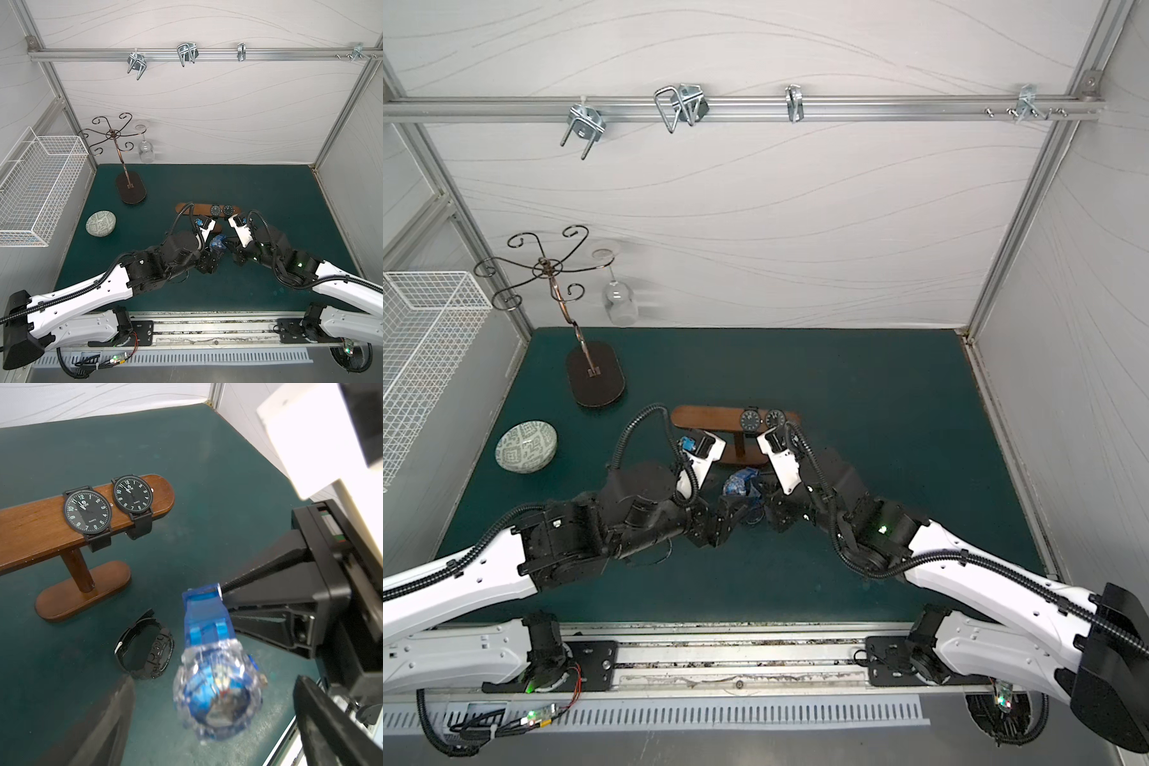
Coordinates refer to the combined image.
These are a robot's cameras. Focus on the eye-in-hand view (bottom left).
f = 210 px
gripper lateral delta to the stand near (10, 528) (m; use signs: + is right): -0.168
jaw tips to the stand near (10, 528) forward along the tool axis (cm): 11.0
